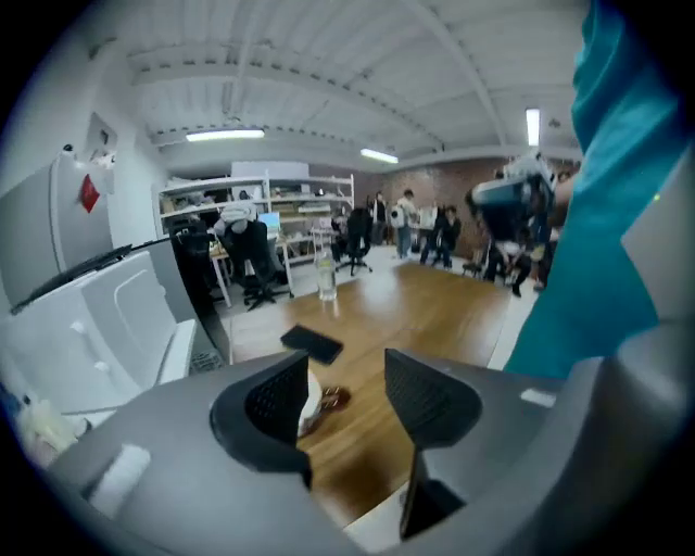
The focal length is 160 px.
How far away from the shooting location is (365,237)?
2.368 m

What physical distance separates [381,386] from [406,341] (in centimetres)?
16.9

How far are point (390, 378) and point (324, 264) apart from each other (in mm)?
563

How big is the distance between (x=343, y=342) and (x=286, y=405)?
1.383ft

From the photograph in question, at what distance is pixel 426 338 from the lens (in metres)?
0.466

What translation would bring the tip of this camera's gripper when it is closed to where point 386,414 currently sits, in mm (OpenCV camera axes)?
(60, 229, 163)

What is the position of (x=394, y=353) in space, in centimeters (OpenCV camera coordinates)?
(2.4, 4.4, 8.6)

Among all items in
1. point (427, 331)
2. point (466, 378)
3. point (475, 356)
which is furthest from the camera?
point (427, 331)

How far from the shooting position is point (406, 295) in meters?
0.697

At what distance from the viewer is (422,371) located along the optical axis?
0.062m

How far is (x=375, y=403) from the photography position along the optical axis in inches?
11.66

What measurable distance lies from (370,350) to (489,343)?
383 mm

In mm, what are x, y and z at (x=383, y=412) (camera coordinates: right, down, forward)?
(64, 281, 277)

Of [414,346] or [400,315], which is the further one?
[400,315]

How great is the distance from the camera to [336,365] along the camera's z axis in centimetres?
39.1

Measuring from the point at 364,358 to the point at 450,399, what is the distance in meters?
0.403

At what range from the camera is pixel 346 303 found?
2.129 ft

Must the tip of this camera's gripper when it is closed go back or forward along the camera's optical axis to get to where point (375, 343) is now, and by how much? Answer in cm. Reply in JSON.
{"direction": "forward", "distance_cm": 34.7}

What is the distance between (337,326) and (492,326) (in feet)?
1.849

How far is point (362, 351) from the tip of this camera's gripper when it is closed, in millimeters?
359

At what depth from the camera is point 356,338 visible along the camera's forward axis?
48.1 cm

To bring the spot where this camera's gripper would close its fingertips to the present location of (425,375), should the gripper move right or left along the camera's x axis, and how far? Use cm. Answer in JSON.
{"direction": "right", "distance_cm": 2.3}

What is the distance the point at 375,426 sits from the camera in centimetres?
25.2

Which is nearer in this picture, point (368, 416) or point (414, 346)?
point (368, 416)

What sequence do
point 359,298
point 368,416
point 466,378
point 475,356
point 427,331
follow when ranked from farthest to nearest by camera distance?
point 359,298 → point 427,331 → point 475,356 → point 368,416 → point 466,378

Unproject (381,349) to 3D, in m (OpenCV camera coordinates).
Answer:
(0.083, 0.208, 0.438)
